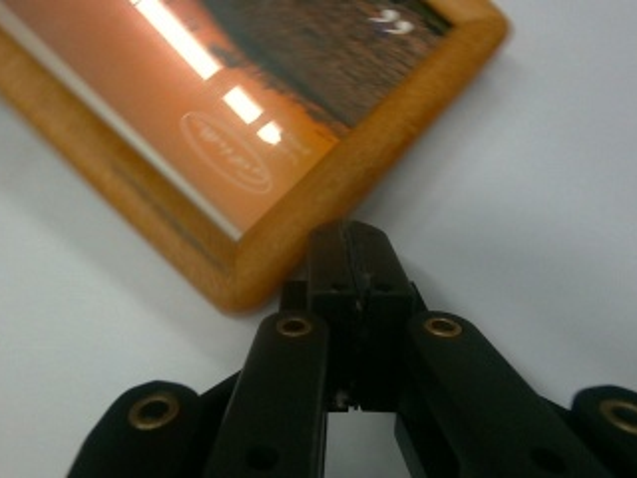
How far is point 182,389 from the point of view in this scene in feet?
0.198

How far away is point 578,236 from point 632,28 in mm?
90

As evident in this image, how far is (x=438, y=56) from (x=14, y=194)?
0.453 feet

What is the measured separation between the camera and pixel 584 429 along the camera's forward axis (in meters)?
0.056

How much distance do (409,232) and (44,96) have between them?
0.105m

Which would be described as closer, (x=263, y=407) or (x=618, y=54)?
(x=263, y=407)

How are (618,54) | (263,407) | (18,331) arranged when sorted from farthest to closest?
(618,54)
(18,331)
(263,407)

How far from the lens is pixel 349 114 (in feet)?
0.386

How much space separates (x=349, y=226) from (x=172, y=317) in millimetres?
55

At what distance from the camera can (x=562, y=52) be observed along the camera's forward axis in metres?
0.153

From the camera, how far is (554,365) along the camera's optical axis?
4.26 inches

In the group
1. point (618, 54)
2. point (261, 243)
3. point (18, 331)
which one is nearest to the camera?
point (261, 243)

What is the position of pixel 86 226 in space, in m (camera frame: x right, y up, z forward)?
(-0.071, 0.004, 0.129)

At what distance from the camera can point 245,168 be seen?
0.100 m

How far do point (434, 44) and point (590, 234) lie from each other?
70 millimetres

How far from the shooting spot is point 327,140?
11.0cm

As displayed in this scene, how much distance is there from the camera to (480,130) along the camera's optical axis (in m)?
0.140

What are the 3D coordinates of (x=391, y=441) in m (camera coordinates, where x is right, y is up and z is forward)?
(0.017, -0.048, 0.102)

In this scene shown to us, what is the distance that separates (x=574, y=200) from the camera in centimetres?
12.8

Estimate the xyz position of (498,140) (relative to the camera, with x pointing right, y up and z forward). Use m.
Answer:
(0.056, 0.031, 0.138)

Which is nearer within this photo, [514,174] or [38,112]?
[38,112]

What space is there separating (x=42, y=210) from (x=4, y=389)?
5.4 cm

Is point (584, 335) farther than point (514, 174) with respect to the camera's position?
No
